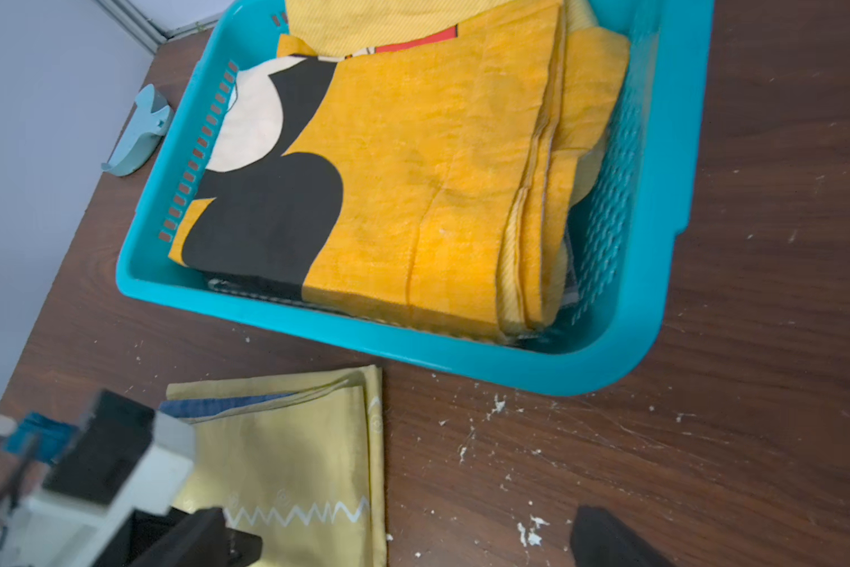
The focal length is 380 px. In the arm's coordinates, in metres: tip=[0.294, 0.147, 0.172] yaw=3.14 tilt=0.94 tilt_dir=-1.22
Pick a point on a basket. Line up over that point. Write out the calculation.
Basket: at (626, 224)
Spot straight below the gripper: (492, 506)
Error right in the picture ≈ 0.081 m
Error up in the picture ≈ 0.099 m
Picture right, in the arm's axes = (cos(yaw), sin(yaw)) = (cos(3.14), sin(3.14)) = (-1.000, 0.002)
Picture up, in the arm's axes = (-sin(yaw), cos(yaw)) = (-0.002, -1.000)
Move = error right · picture right + error up · picture up = 0.081 · (-1.000, 0.002) + 0.099 · (-0.002, -1.000) = (-0.081, -0.099) m
Goal = tip + move = (0.294, 0.147) + (-0.081, -0.099) = (0.213, 0.048) m
Distance to move = √((-0.081)² + (-0.099)²) = 0.128 m
Lined up before the move (within 0.02 m)? 0.128 ≥ 0.02, so no
